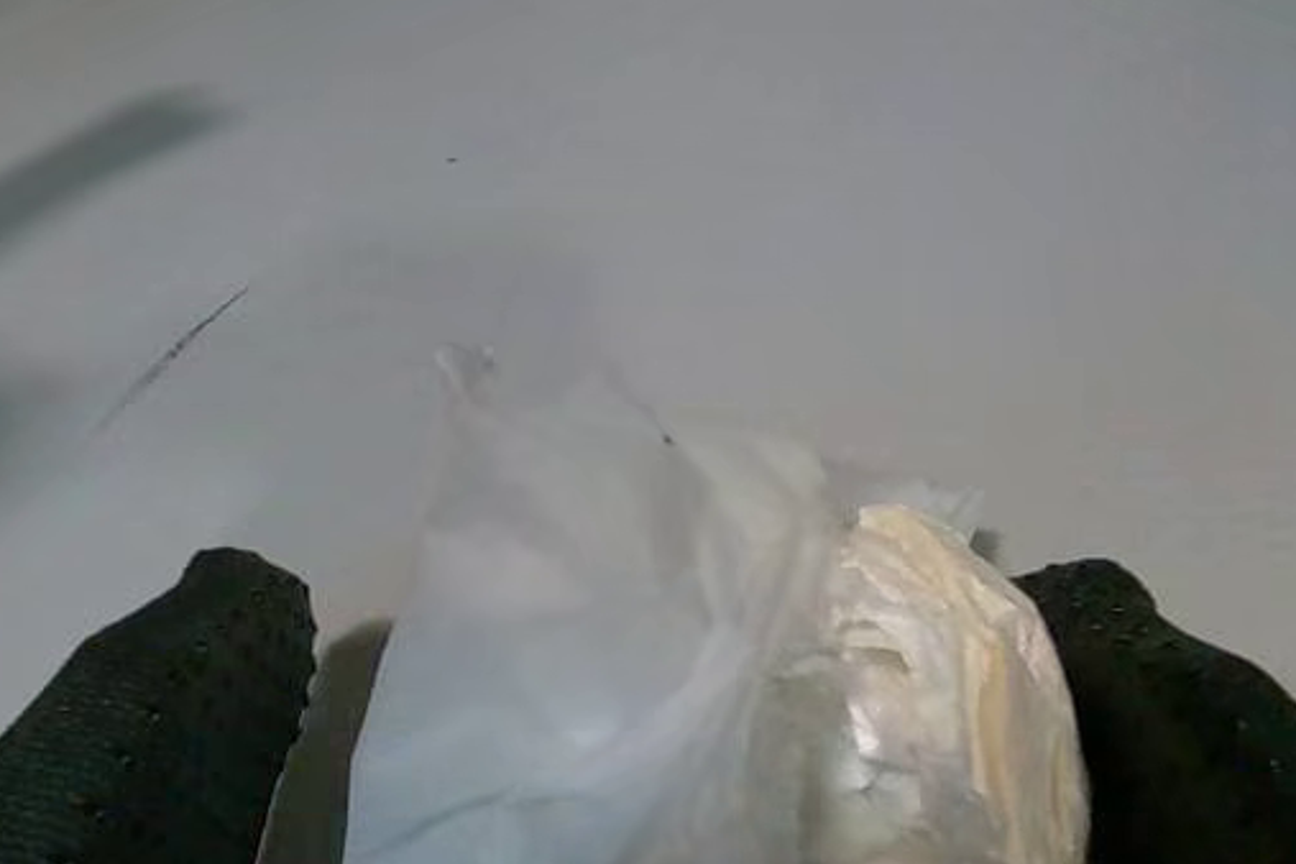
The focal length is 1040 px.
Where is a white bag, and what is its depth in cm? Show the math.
Location: (589, 796)
Endpoints: (362, 743), (1081, 800)
Size in pixels = √((1081 − 362)² + (800 − 743)²) = 721 px
Real size ≈ 5.3 cm
Distance = focal length × real size / size in pixels = 1040 × 5.3 / 721 = 7.6 cm
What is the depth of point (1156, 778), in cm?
7.3
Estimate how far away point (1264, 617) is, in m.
0.10
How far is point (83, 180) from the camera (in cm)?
18.8
